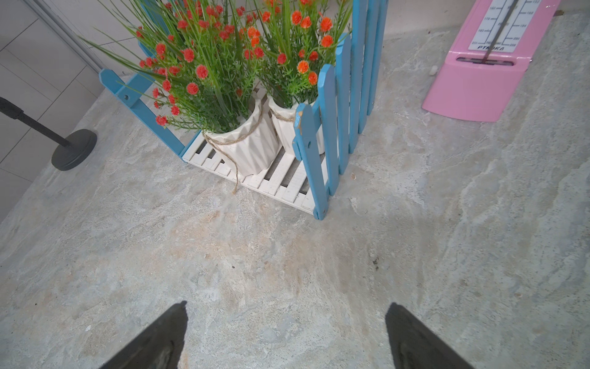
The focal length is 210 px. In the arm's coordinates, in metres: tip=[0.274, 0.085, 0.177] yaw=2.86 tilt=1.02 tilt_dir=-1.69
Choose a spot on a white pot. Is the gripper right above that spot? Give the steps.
White pot: pixel (283, 126)
Going straight down, the gripper lands at: (325, 319)
Gap right in the image ≈ -0.027 m
Gap up in the image ≈ 0.202 m
Image right, in the arm's axes = (cos(yaw), sin(yaw)) = (cos(2.86), sin(2.86)) = (-0.961, 0.278)
Image up, in the arm's axes = (-sin(yaw), cos(yaw)) = (-0.278, -0.961)
Move = gap right * image right + gap up * image up = -0.027 * (-0.961, 0.278) + 0.202 * (-0.278, -0.961) = (-0.030, -0.202) m
New position = tip + move = (0.274, 0.085) + (-0.030, -0.202) = (0.244, -0.117) m
Length of the move = sqrt((-0.030)^2 + (-0.202)^2) = 0.204 m
Lined up (within 0.02 m)? 0.204 >= 0.02, so no
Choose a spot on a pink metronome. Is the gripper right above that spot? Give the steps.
Pink metronome: pixel (482, 72)
Going straight down, the gripper lands at: (325, 319)
Gap right in the image ≈ 0.216 m
Gap up in the image ≈ 0.238 m
Image right, in the arm's axes = (cos(yaw), sin(yaw)) = (cos(2.86), sin(2.86)) = (-0.961, 0.278)
Image up, in the arm's axes = (-sin(yaw), cos(yaw)) = (-0.278, -0.961)
Move = gap right * image right + gap up * image up = 0.216 * (-0.961, 0.278) + 0.238 * (-0.278, -0.961) = (-0.274, -0.169) m
New position = tip + move = (0.274, 0.085) + (-0.274, -0.169) = (0.000, -0.084) m
Length of the move = sqrt((-0.274)^2 + (-0.169)^2) = 0.322 m
Lined up (within 0.02 m)? 0.322 >= 0.02, so no
